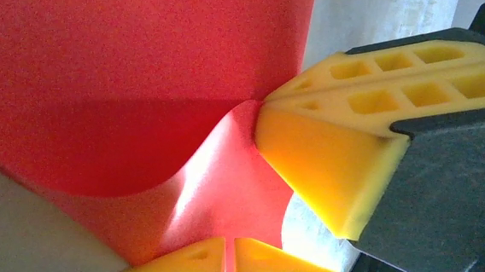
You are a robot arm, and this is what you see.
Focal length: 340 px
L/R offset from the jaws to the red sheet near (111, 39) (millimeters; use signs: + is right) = -19
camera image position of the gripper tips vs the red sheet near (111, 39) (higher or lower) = lower
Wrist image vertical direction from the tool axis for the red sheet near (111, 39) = up
